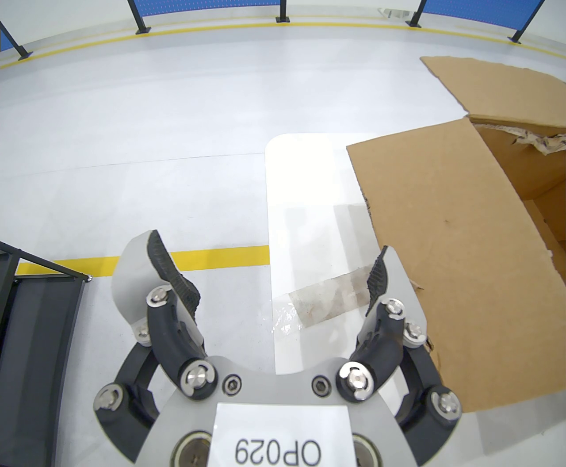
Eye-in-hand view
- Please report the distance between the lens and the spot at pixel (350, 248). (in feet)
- approximately 1.0 feet
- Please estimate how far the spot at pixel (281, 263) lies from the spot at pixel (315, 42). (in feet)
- approximately 7.7 feet
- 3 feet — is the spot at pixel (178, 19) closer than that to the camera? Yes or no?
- no
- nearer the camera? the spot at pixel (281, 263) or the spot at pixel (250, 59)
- the spot at pixel (281, 263)
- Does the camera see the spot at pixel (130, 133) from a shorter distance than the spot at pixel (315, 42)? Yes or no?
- yes
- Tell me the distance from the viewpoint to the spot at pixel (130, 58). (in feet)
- approximately 5.6 feet
